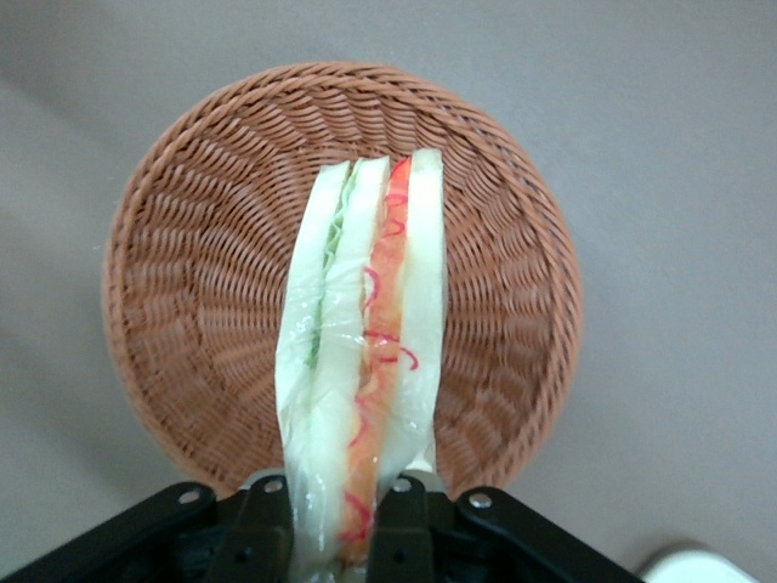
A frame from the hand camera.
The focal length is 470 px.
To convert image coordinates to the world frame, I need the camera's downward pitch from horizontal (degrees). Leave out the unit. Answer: 79
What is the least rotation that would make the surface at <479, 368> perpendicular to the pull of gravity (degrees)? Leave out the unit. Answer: 4
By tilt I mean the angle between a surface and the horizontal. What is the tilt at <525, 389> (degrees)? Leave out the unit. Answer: 64
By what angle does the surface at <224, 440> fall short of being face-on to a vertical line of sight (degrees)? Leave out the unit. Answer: 56
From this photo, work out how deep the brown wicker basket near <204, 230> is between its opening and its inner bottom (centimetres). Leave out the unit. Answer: 4.8
